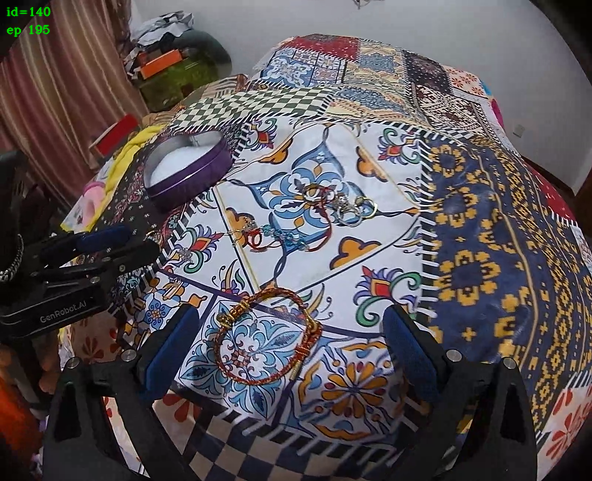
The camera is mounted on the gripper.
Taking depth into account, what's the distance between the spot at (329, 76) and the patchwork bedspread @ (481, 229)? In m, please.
0.562 metres
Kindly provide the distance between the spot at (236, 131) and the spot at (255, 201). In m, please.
0.123 metres
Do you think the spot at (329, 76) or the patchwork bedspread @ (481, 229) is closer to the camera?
the patchwork bedspread @ (481, 229)
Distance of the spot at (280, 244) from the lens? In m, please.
0.165 metres
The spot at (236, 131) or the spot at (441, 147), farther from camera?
the spot at (236, 131)
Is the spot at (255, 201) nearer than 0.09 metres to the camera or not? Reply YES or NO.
NO
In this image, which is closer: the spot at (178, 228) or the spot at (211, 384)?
the spot at (211, 384)
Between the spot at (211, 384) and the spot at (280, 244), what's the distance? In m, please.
0.106 metres
